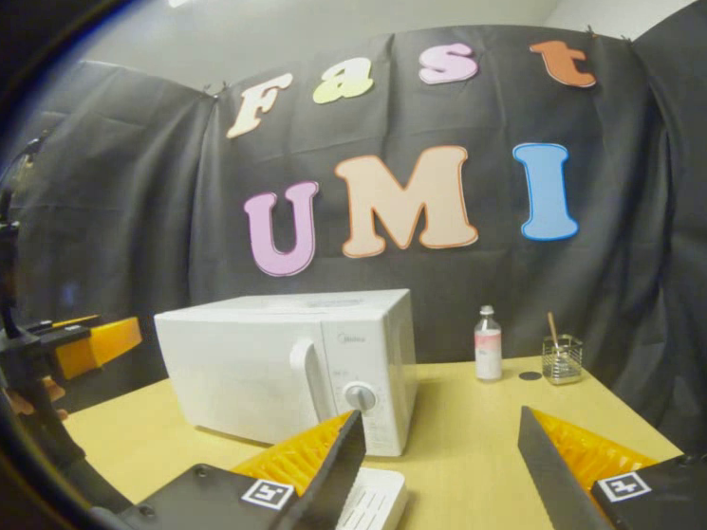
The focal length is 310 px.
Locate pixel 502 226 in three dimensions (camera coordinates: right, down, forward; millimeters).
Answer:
(365, -117, 691)

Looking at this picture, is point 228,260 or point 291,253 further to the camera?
point 228,260

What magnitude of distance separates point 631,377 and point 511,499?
707 mm

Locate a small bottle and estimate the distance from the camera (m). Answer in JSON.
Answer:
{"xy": [488, 344], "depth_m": 0.585}

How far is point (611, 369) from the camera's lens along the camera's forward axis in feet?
1.901

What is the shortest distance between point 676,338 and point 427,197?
2.799ft

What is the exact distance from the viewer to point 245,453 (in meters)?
0.387

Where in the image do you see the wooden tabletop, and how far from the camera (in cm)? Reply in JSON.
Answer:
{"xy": [474, 470], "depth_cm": 29.0}

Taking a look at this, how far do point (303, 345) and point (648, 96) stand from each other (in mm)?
1179

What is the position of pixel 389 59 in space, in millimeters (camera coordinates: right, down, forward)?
(55, -820, 844)

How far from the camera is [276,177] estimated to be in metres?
0.948

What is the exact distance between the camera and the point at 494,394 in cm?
51.0

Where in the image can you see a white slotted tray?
[369,513]

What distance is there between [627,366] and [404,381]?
70.5 cm

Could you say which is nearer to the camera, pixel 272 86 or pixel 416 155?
pixel 416 155

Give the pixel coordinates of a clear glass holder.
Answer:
(562, 359)

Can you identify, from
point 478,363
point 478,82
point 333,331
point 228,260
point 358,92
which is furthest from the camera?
point 228,260

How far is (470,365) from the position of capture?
70.2 cm

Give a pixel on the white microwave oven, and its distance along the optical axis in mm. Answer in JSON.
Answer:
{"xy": [284, 366], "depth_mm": 379}

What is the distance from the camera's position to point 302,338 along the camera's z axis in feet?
1.204

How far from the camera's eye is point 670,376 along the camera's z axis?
1.523ft

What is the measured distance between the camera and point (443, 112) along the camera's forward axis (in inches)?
29.73
